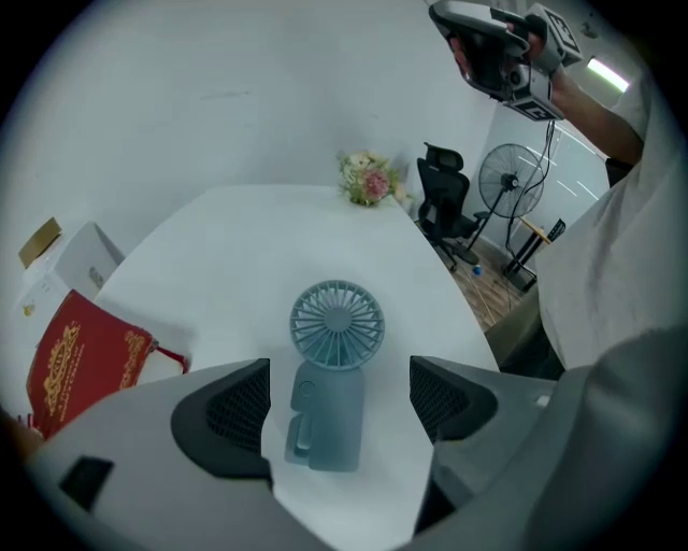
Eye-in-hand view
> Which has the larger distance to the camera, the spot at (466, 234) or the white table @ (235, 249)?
spot at (466, 234)
